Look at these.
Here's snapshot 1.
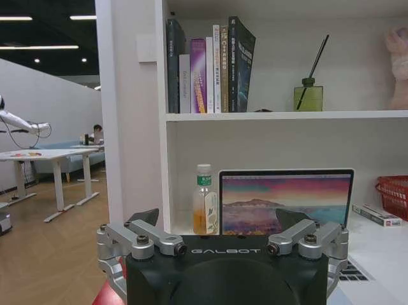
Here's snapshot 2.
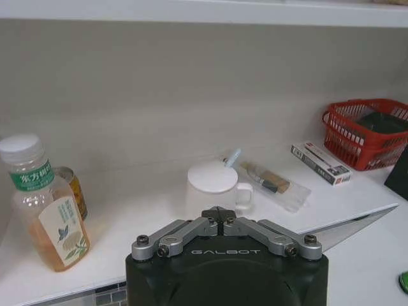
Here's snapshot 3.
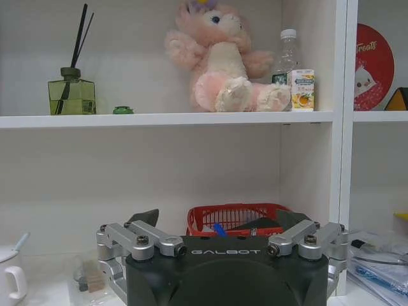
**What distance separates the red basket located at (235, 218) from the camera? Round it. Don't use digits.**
Sixty-seven centimetres

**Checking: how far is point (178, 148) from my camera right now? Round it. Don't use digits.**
Sixty-five centimetres

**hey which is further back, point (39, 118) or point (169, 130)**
Point (169, 130)

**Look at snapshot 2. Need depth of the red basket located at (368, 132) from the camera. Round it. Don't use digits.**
Fifty-five centimetres

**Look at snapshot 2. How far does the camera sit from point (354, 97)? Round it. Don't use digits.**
Sixty-nine centimetres

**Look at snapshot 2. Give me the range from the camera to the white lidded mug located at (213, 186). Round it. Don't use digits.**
Thirty-nine centimetres

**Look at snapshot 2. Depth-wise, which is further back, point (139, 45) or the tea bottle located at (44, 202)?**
Point (139, 45)

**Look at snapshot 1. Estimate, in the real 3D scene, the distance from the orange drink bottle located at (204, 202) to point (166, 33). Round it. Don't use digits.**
Forty-seven centimetres

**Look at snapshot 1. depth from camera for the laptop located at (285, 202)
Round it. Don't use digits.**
Fifty-seven centimetres

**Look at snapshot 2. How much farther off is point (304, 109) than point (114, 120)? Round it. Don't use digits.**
Fifteen centimetres

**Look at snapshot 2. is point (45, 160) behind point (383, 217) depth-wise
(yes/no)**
No

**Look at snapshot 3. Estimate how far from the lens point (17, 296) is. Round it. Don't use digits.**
Forty-five centimetres

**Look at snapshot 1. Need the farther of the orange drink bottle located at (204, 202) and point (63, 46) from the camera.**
Point (63, 46)

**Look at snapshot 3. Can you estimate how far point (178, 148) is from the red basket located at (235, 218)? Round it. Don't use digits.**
Twenty-four centimetres

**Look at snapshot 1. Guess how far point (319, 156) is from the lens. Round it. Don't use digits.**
Ninety-one centimetres

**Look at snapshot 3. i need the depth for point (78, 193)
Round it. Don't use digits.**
Sixty-five centimetres

